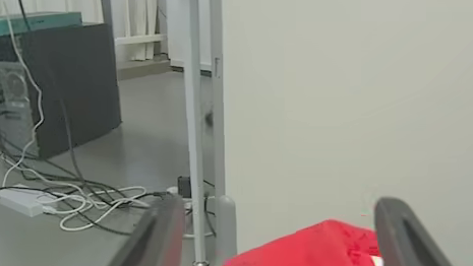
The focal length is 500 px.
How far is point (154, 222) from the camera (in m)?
0.096
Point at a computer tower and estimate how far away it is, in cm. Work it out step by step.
Location: (67, 53)
Edge pixels: (46, 28), (58, 154)
Apparent size = sqrt((58 - 46)^2 + (154 - 28)^2) = 127 px
Actual size: about 46.1 cm
Depth = focal length * actual size / apparent size = 500 * 46.1 / 127 = 181.5 cm
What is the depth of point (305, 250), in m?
0.344
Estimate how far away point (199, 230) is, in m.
1.173
